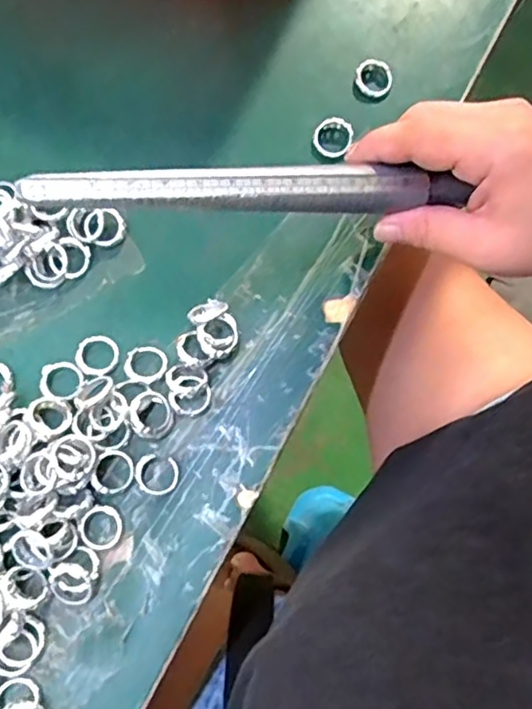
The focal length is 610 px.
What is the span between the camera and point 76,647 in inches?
11.40

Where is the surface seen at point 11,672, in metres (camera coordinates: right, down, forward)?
(-0.119, 0.150, 0.283)

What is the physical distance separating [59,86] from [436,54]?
220 millimetres

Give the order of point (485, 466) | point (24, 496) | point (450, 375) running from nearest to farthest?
point (485, 466) → point (24, 496) → point (450, 375)

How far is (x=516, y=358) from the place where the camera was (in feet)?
1.547

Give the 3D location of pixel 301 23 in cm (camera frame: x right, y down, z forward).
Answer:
(2.1, -19.5, 36.8)

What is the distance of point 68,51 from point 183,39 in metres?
0.068

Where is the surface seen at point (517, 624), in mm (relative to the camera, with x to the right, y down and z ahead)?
(72, 77, 174)

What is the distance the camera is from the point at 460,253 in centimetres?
28.7

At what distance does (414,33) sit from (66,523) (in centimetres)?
33.7

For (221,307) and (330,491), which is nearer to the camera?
(221,307)

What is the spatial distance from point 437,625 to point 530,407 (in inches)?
3.95

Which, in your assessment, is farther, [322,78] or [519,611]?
[322,78]

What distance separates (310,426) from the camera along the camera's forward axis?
101.9cm

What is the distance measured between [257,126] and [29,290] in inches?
6.24

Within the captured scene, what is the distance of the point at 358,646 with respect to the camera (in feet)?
0.621

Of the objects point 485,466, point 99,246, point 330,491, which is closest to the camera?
point 485,466

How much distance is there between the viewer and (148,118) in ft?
1.167

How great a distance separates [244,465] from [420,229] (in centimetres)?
14.5

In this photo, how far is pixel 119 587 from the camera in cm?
29.6

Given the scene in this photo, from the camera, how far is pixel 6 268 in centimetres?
32.3

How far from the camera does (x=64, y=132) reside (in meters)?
0.351
